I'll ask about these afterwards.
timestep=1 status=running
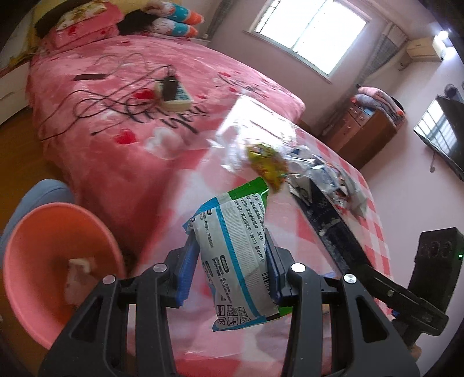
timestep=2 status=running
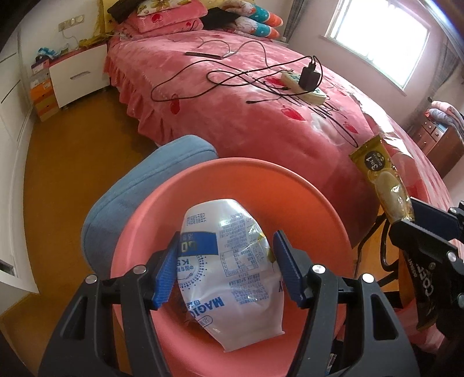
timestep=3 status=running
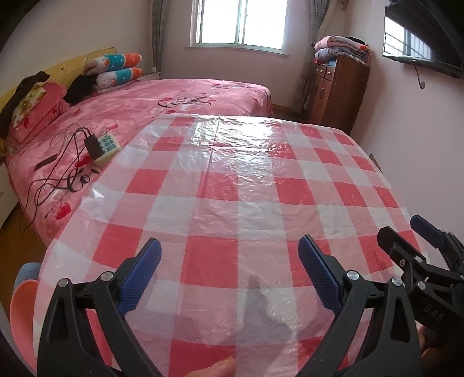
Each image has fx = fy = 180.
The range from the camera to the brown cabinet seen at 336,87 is 41.9 in.
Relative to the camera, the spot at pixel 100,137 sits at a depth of 19.9 in.
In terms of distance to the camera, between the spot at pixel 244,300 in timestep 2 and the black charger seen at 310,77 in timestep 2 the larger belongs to the black charger seen at 310,77 in timestep 2.
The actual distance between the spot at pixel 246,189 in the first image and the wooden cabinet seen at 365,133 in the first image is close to 66.5 in.
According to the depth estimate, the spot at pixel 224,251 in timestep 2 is 3.9 in from the camera.
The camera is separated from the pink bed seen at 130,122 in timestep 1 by 14.0 in.
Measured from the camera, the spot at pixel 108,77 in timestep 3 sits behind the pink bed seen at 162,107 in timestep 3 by 19.5 in.
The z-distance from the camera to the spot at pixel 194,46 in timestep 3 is 79.5 in.
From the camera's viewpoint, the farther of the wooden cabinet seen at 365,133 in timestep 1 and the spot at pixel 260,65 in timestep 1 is the spot at pixel 260,65 in timestep 1.
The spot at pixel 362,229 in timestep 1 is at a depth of 13.3 in.
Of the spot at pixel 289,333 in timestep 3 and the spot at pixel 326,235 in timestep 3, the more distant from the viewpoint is the spot at pixel 326,235 in timestep 3.
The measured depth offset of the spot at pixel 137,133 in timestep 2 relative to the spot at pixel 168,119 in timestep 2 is 14.7 in.
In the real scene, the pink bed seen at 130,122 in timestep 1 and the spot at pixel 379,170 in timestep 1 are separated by 65.6 in, point to point.
